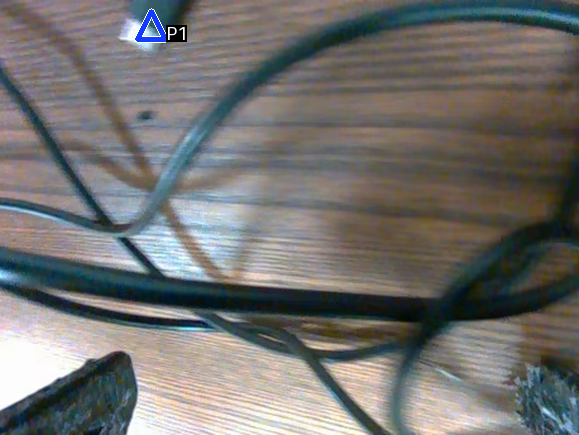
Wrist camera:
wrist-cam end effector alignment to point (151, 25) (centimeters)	left: 4.7, up: 7.4
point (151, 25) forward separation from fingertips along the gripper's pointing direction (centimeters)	4.3
